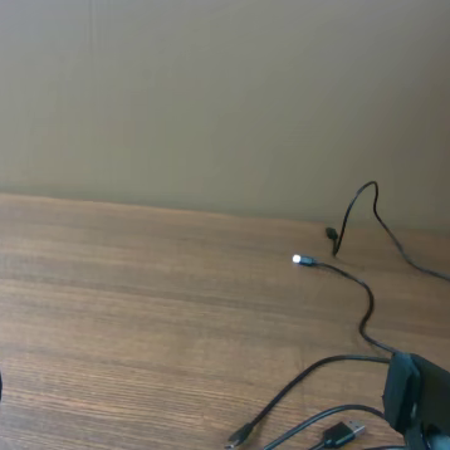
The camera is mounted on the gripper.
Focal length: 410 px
Q1. For alignment with the small plug at (342, 429), what lateral step should the arm take? Measure in cm. Answer in JSON. Count right as positive.
A1. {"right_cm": 10}

Q2. How far is the small plug at (342, 429) from me, looking through this camera? Measure in cm. Answer in JSON.
A2. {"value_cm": 29}

Q3. quick one: wrist camera frame, up or down for the fingers to point at the small plug at (342, 429)
Answer in JSON.
A3. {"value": "down"}

